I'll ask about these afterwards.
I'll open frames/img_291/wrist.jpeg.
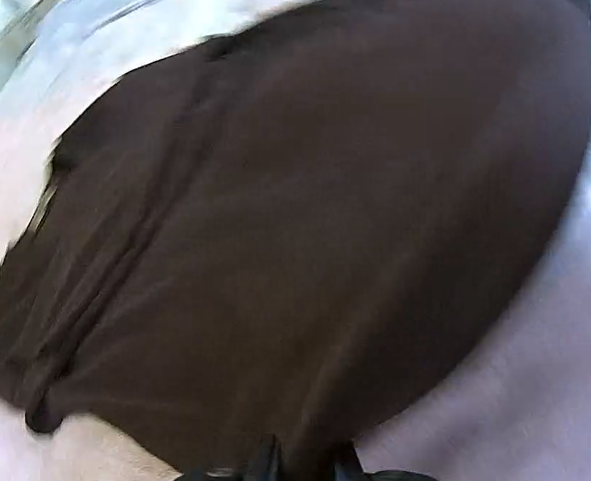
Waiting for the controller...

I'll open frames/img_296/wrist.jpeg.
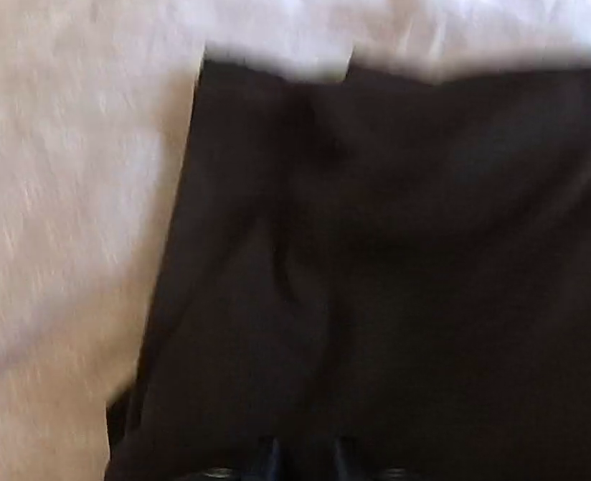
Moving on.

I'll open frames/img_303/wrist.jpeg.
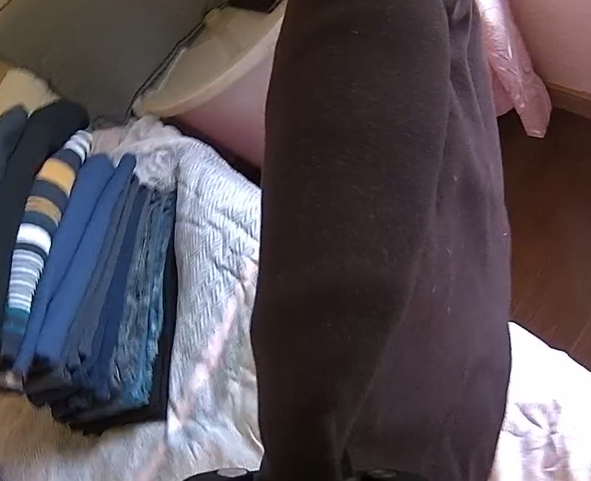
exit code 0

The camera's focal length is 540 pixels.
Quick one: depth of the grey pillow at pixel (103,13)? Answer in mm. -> ~972 millimetres
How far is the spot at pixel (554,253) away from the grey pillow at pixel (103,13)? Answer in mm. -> ~1025 millimetres
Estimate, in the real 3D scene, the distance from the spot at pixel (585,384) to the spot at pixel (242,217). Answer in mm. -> ~468 millimetres
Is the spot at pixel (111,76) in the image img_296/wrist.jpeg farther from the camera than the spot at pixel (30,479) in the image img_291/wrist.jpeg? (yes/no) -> no
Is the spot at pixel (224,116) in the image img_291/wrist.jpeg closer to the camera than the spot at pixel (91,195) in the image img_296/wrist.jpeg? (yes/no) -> no
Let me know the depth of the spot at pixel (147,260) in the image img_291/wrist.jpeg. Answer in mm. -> ~426 millimetres
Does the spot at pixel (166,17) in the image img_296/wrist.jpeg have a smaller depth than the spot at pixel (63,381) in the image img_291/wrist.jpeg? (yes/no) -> yes
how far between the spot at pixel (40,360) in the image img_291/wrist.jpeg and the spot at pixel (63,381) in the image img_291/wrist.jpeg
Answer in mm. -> ~49 millimetres
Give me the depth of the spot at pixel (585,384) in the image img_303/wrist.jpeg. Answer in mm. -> ~409 millimetres
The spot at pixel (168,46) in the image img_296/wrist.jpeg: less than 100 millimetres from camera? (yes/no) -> no
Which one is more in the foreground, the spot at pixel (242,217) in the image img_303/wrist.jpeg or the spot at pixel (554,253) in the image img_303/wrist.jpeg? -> the spot at pixel (242,217) in the image img_303/wrist.jpeg
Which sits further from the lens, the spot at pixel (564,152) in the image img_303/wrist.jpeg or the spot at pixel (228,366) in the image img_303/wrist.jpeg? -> the spot at pixel (564,152) in the image img_303/wrist.jpeg
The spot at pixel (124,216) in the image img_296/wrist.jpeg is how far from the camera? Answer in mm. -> ~217 millimetres
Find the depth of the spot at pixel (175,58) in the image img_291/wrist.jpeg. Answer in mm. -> ~648 millimetres
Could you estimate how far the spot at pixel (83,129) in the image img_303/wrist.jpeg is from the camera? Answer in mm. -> ~711 millimetres
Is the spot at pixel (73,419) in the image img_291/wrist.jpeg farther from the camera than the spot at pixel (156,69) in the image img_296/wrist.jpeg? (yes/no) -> yes
